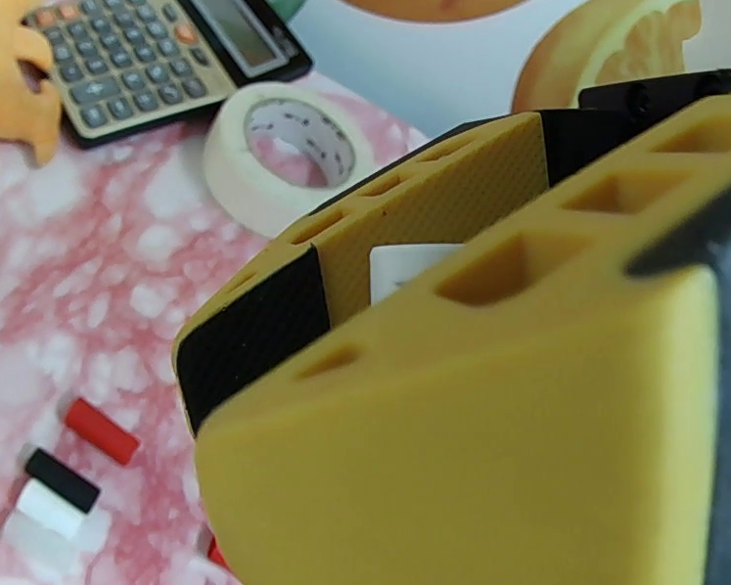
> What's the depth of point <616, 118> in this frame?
Maybe 3.8 inches.
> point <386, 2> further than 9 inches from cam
yes
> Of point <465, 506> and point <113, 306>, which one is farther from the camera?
Point <113, 306> lies farther out.
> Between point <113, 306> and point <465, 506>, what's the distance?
The distance is about 13.1 inches.
